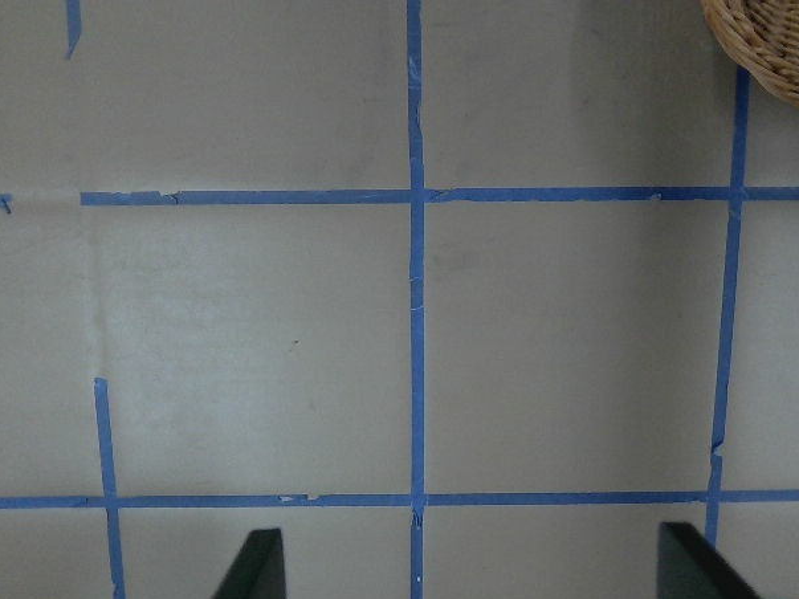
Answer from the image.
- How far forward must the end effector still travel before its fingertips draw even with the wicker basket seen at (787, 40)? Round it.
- about 29 cm
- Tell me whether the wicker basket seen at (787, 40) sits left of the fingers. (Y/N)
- N
